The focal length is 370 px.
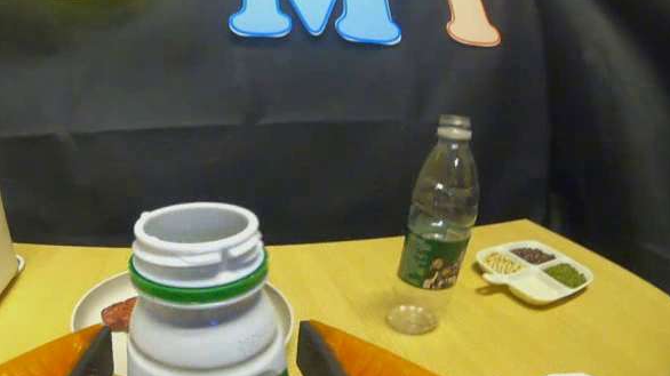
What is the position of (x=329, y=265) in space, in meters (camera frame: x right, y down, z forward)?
(-0.003, 0.113, 0.474)

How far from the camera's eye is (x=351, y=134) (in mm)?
682

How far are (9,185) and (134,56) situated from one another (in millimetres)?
331

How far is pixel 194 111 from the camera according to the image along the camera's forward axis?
557mm

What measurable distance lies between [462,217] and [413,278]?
74 millimetres

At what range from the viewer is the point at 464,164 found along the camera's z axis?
30.5 centimetres

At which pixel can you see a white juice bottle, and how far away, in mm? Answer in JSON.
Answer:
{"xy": [208, 352], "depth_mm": 95}

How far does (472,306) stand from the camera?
0.388 m

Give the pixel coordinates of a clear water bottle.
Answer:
(440, 221)

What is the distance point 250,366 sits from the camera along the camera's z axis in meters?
0.102

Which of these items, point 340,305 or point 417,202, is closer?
point 417,202

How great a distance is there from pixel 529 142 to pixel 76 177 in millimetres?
1044

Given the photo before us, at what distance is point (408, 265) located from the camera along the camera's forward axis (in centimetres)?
33.0

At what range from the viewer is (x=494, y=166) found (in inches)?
33.94

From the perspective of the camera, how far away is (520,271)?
1.506 ft

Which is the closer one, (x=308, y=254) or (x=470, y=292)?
(x=470, y=292)

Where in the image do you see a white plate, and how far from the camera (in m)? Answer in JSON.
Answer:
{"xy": [95, 306], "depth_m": 0.285}

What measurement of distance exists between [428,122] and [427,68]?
0.129m

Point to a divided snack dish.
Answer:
[535,272]

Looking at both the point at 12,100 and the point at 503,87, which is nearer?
the point at 12,100

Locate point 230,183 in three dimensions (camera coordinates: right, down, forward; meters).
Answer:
(-0.172, -0.009, 0.603)
